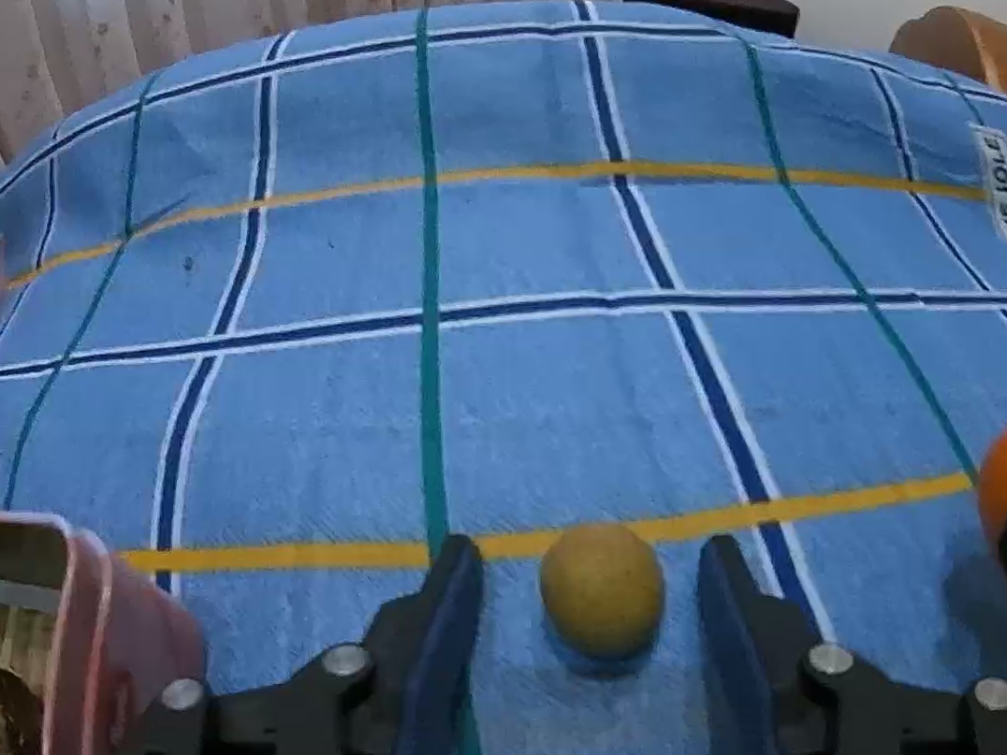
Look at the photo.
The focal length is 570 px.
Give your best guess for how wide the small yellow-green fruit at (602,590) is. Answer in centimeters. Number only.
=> 2.4
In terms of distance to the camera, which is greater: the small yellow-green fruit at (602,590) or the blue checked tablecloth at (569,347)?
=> blue checked tablecloth
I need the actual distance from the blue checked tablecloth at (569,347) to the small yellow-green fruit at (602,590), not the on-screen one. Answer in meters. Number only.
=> 0.082
